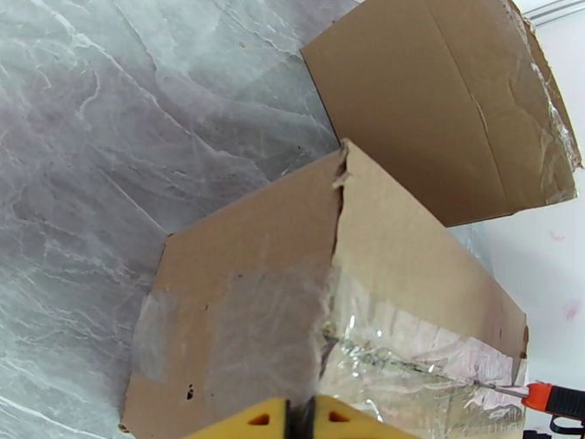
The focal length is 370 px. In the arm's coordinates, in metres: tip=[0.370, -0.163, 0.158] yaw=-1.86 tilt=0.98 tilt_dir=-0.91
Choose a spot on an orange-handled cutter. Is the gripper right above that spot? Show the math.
Orange-handled cutter: at (559, 401)
Going straight down, the gripper lands at: (224, 386)
Offset right in the picture: about 0.121 m
Offset up in the picture: about -0.025 m
Picture right, in the arm's axes = (cos(yaw), sin(yaw)) = (cos(-1.86), sin(-1.86)) = (-0.285, -0.958)
Picture up, in the arm's axes = (-sin(yaw), cos(yaw)) = (0.958, -0.285)
Move = offset right * picture right + offset up * picture up = 0.121 * (-0.285, -0.958) + (-0.025) * (0.958, -0.285) = (-0.058, -0.109) m
Target = tip + move = (0.370, -0.163) + (-0.058, -0.109) = (0.312, -0.272) m
Length of the move = sqrt((-0.058)^2 + (-0.109)^2) = 0.123 m
Lined up (within 0.02 m)? 0.123 >= 0.02, so no
